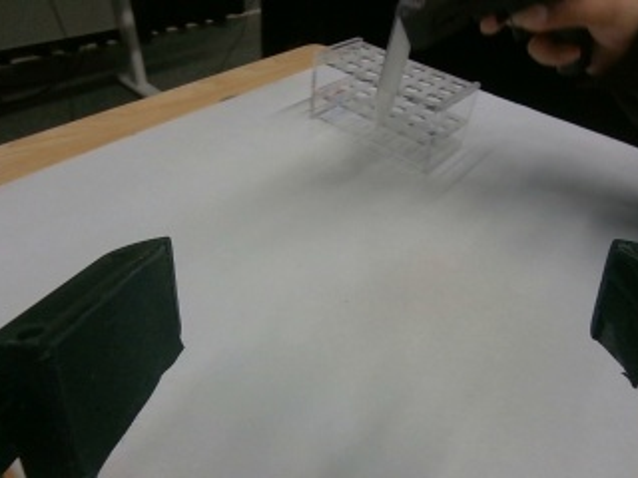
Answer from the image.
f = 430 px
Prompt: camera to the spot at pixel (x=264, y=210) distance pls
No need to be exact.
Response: 37 centimeters

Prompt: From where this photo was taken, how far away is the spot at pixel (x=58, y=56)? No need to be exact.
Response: 198 centimeters

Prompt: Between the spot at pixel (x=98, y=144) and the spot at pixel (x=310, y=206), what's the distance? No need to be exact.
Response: 24 centimeters

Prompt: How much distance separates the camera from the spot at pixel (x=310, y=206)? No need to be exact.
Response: 38 centimeters

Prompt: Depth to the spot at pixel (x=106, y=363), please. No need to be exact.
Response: 7 centimeters

